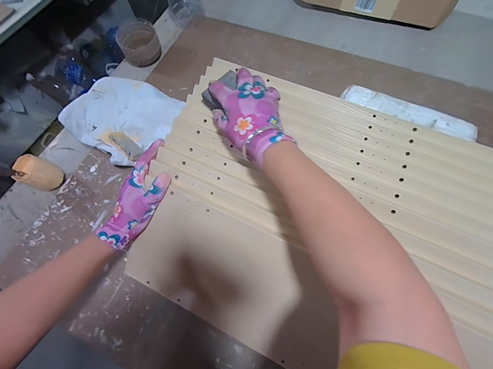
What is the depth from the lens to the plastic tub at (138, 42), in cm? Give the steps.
Edge pixels: (128, 20), (151, 65)
Real size across the view ≈ 13.3 cm
Apparent size = √((151 - 128)² + (65 - 20)²) = 51 px
Focal length ≈ 220 px
Depth = focal length × real size / apparent size = 220 × 13.3 / 51 = 57.4 cm
